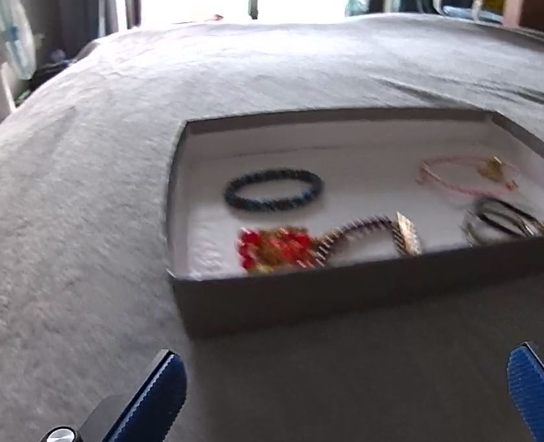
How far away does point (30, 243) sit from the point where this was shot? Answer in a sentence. Point (30, 243) sits about 244 mm away.
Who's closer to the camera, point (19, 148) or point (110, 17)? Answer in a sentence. I'd say point (19, 148).
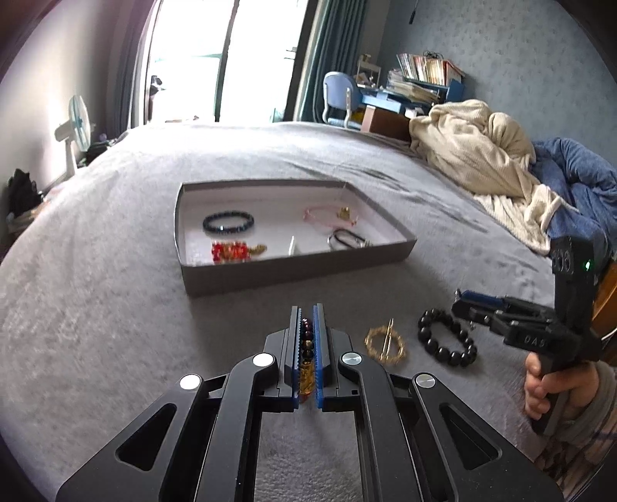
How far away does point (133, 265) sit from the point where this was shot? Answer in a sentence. Point (133, 265) sits about 204 mm away.
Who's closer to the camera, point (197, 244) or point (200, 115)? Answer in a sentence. I'd say point (197, 244).
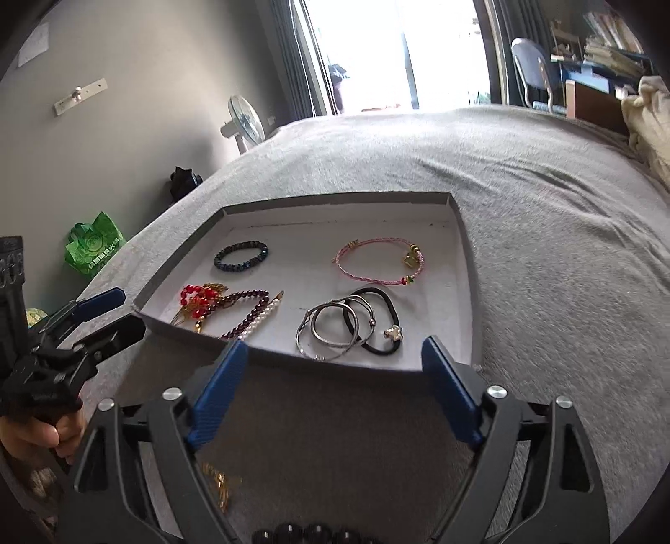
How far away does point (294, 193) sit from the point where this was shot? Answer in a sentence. Point (294, 193) sits about 391 mm away.
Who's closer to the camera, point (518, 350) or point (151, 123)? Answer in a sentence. I'd say point (518, 350).
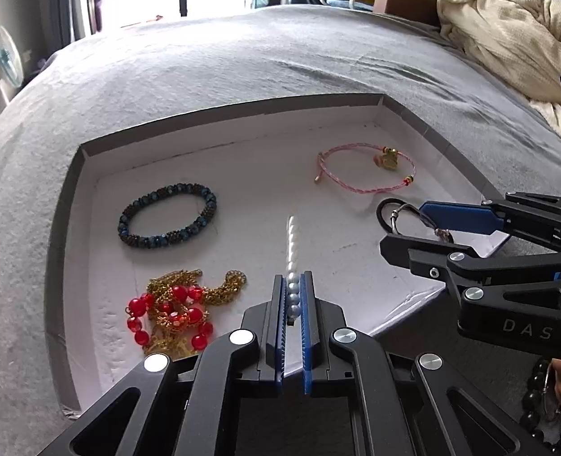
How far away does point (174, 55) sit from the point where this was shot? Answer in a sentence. Point (174, 55) sits about 395 mm away.
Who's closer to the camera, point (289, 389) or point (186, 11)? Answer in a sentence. I'd say point (289, 389).
